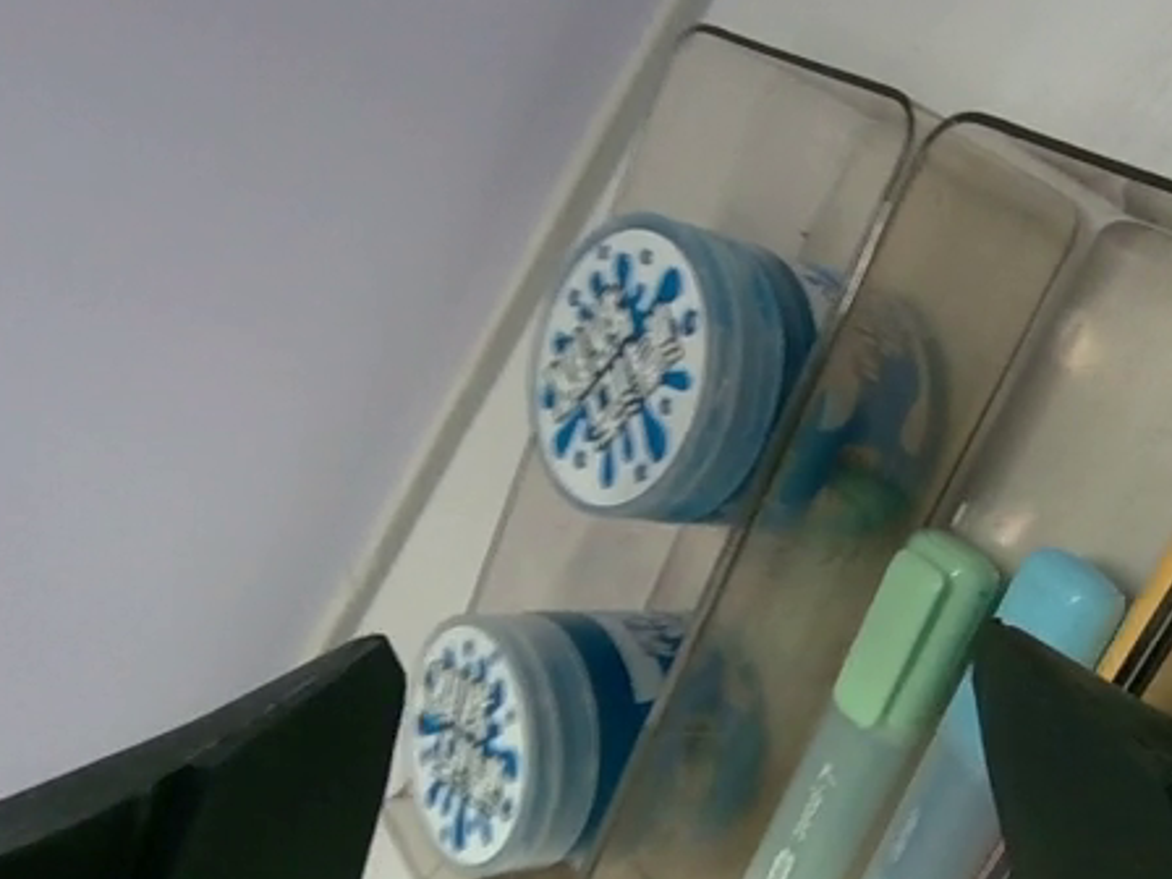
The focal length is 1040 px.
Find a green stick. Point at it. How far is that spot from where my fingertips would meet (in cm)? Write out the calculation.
Where the fingertips would meet: pixel (685, 657), depth ≈ 14.9 cm
Green stick: pixel (861, 754), depth ≈ 23.4 cm
Ahead = object depth − fingertip depth = 23.4 − 14.9 = 8.5 cm
Right of the fingertips ≈ 3.7 cm
Down from the fingertips ≈ 3.3 cm
Total distance = √(ahead² + right² + down²) = √(8.5² + 3.7² + 3.3²) = 9.8 cm
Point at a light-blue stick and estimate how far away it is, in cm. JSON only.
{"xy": [1063, 603], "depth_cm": 19.9}
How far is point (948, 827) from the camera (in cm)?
22.2
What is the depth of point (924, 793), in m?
0.228
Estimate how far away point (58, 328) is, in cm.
34.2
